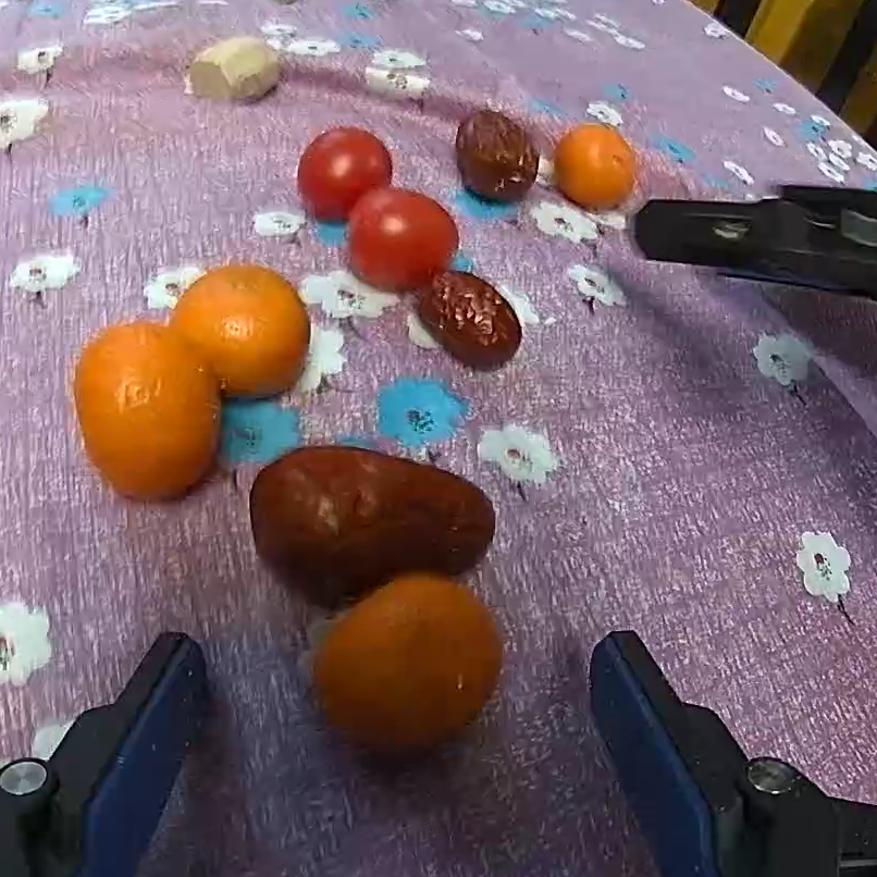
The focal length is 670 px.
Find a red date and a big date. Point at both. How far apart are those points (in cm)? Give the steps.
Red date: pixel (469, 319), depth: about 17.0 cm
Big date: pixel (371, 520), depth: about 11.8 cm
Offset across the image: about 5.3 cm
Depth offset = 17.0 - 11.8 = 5.2 cm
Distance = sqrt(offset across the image^2 + depth offset^2) = sqrt(5.3^2 + 5.2^2) = 7.4 cm
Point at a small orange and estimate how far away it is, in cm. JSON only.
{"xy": [594, 163], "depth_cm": 22.5}
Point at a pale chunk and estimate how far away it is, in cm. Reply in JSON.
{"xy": [235, 69], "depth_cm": 22.2}
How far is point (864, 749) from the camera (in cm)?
13.3
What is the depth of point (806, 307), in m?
0.228
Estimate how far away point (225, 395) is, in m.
0.158
